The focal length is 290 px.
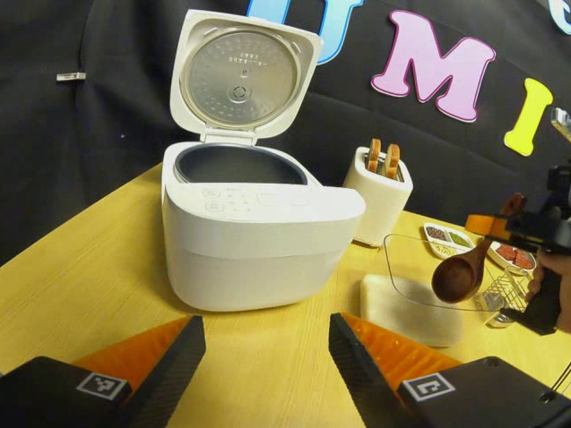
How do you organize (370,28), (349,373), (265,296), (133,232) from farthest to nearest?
(370,28), (133,232), (265,296), (349,373)

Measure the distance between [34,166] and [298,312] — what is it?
2.763 ft

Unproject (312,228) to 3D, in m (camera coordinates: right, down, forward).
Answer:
(0.027, 0.017, 0.280)

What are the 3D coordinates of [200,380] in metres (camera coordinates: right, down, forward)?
(-0.090, 0.218, 0.263)

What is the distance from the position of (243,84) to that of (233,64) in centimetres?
4.5

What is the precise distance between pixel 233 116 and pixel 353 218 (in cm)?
31.0

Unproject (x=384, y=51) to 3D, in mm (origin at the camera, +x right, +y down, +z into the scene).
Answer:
(285, -495, 632)

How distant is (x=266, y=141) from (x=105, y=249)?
0.55 meters

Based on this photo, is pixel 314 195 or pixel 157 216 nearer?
pixel 314 195

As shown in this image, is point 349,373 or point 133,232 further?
point 133,232

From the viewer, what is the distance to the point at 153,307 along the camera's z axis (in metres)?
0.34

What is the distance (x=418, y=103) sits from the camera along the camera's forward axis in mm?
691

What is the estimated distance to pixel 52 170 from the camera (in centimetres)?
67.2

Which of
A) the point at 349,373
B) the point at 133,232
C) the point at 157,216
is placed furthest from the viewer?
the point at 157,216

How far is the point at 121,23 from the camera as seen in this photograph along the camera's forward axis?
569 millimetres

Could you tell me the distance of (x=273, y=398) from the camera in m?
0.26

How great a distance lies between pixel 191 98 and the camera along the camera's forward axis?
0.42m

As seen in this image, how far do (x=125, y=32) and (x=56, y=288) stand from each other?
0.81 meters

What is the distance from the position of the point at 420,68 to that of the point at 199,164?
66.4cm

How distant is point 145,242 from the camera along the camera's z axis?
44.6 cm

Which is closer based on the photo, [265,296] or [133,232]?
[265,296]

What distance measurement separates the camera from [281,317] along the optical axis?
14.96 inches

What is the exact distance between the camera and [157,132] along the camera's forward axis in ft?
2.56
